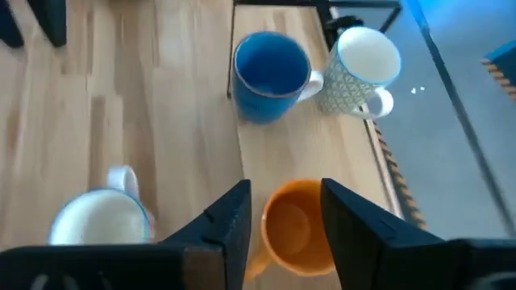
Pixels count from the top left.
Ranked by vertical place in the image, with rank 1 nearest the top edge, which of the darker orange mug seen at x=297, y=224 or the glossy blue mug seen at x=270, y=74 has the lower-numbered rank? The glossy blue mug.
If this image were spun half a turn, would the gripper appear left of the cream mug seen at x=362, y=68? No.
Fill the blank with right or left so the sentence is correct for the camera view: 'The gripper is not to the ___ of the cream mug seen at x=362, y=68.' Right.
